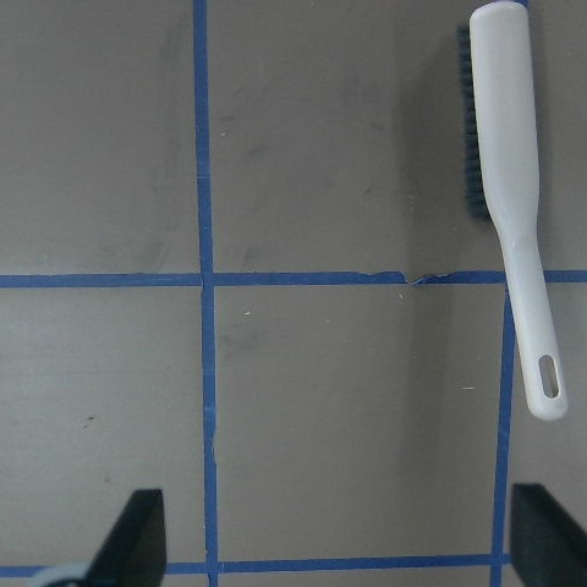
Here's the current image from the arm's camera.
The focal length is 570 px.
| Wrist camera up/down from the tool axis toward the brush | up |
| TCP lateral offset to the brush | 12.5 cm to the right |
| depth reading for the brush | 37.3 cm |
